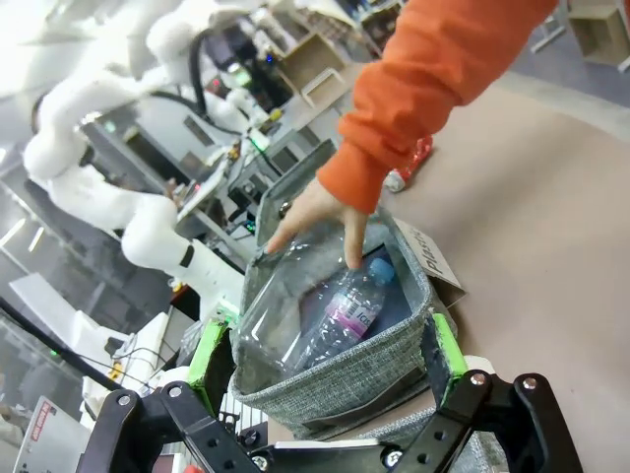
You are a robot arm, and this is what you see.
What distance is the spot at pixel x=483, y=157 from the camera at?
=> That's 0.500 m.
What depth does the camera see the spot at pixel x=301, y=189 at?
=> Depth: 0.868 m.
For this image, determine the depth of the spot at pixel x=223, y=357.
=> Roughly 0.130 m from the viewpoint.
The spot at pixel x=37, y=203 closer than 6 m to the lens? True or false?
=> true
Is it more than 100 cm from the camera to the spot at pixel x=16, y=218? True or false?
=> true
